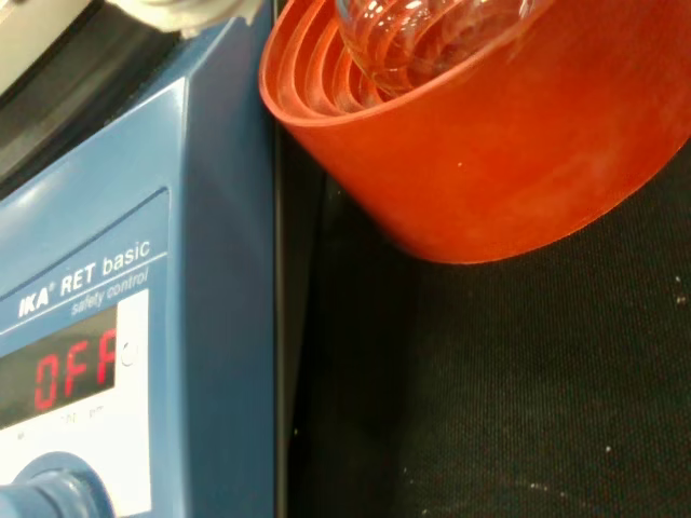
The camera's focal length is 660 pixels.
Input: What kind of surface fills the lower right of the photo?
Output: A dark, textured black surface
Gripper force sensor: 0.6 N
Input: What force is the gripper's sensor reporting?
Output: 0.6 N
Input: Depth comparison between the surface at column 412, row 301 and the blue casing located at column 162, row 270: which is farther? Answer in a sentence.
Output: The more distant is the surface at column 412, row 301.
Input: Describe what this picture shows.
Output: A blue IKA RET basic device with a red display reading OFF sits beside an orange-red ribbed holder with a clear glass vessel in it, on a black surface.
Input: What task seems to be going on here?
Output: A robot or hand-held gripper seems to be handling lab glassware next to a laboratory device.
